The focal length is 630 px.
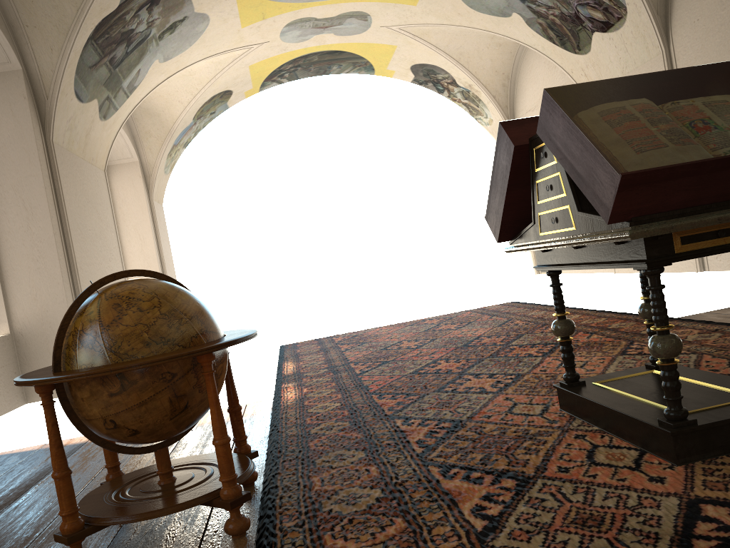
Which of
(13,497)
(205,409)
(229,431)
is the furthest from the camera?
(229,431)

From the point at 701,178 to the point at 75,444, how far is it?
5.87 m

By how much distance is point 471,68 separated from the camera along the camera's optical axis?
1837 centimetres

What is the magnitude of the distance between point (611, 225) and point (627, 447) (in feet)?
4.08

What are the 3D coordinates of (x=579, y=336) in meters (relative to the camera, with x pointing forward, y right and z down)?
(7.11, 2.41, 0.56)

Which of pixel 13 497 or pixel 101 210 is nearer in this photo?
pixel 13 497

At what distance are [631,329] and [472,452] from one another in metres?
3.96

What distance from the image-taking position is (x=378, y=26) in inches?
656

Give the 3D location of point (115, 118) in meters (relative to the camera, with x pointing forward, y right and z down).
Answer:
(13.36, -5.27, -3.56)

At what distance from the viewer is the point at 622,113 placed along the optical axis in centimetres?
304

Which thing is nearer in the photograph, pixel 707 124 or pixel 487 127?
pixel 707 124

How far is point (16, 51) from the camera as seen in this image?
9917mm

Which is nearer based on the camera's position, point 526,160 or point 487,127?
point 526,160

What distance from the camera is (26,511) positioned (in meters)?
4.28

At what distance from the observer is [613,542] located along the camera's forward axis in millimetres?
2426

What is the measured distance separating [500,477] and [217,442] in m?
1.47

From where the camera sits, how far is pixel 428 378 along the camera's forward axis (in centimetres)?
625

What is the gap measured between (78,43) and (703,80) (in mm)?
9952

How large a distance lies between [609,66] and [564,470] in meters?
12.4

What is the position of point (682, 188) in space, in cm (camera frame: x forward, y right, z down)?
(281, 141, -44)

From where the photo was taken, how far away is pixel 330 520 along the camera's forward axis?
10.3ft

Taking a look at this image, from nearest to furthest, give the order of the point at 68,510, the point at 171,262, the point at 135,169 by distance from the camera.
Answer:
the point at 68,510 < the point at 135,169 < the point at 171,262

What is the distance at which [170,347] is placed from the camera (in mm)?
3165
